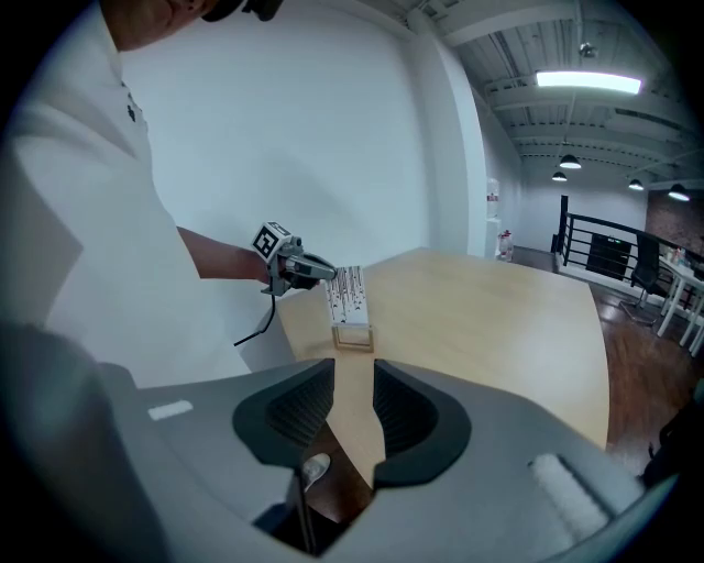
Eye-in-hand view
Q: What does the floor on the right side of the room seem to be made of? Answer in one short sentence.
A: The floor seems to be made of dark wood or a wood-look material.
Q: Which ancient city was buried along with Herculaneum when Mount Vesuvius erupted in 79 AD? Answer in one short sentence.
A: The city of Pompeii was buried in that eruption.
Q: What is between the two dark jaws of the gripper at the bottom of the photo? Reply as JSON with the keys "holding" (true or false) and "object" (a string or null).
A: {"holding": false, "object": null}
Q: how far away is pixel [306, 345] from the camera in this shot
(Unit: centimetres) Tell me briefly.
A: Close to 42.8 centimetres.
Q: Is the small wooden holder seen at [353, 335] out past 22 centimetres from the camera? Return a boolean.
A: true
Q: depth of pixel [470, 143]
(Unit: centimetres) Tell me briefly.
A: About 88.3 centimetres.
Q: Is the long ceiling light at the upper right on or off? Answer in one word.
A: On
